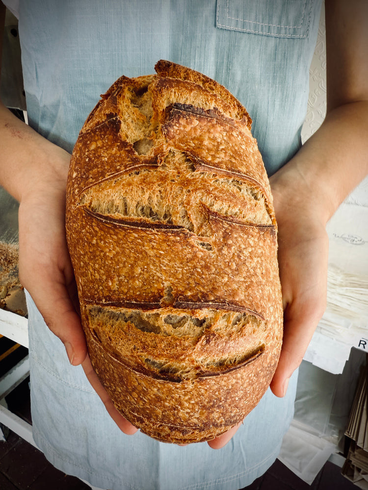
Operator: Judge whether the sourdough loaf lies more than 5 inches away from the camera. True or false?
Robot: True.
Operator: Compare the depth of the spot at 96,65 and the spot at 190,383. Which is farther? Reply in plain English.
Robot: Comparing the spot at 96,65 with the spot at 190,383, the object at greater depth is the spot at 96,65.
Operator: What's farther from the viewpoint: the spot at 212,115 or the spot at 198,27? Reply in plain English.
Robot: Of the pair the spot at 212,115 and the spot at 198,27, the one farther out is the spot at 198,27.
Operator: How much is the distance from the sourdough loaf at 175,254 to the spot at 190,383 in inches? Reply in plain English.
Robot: From the sourdough loaf at 175,254 to the spot at 190,383 it is 3.9 inches.
